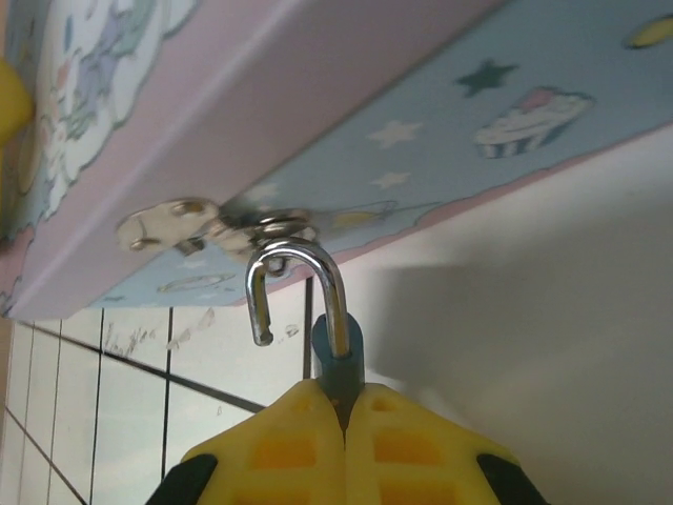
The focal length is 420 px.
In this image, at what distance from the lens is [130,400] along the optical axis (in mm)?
231

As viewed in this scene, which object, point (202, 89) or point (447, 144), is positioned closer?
point (202, 89)

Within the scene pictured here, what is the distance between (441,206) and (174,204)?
0.057 metres

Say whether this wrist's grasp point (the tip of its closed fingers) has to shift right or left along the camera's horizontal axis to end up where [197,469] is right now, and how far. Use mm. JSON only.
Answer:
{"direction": "left", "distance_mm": 22}

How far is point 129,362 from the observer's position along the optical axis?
236 millimetres

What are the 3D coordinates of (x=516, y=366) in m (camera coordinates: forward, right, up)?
(0.090, 0.040, -0.024)

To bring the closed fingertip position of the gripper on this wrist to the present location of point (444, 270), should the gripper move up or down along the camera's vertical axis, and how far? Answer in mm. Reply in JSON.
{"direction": "up", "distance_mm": 31}

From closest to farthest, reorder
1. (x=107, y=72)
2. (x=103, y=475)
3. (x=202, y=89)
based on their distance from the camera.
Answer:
(x=202, y=89) < (x=107, y=72) < (x=103, y=475)

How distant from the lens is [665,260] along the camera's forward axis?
0.243 feet

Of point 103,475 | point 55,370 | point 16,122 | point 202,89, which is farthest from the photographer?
point 55,370

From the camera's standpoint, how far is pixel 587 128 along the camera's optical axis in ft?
0.230

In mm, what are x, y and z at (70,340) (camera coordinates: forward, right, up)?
(319, -206, -65)

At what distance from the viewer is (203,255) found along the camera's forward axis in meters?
0.089

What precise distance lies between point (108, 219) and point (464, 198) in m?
0.069

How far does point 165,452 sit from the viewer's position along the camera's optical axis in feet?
0.652

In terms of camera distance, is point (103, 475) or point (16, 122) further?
point (103, 475)

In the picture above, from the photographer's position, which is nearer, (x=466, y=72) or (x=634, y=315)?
(x=466, y=72)

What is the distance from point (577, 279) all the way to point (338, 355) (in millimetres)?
51

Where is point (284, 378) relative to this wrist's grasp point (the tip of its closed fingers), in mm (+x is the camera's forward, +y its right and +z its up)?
(50, -20, -7)

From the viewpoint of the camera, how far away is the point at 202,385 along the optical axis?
0.588ft

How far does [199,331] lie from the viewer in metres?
0.185

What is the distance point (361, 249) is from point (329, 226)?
2.7cm

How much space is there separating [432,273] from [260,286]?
0.045 metres

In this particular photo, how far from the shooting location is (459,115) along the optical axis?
0.057m

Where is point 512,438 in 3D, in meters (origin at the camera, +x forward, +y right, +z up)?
(0.090, 0.038, -0.039)

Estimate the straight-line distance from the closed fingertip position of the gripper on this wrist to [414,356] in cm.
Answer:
2.5

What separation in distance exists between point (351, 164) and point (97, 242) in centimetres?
4.6
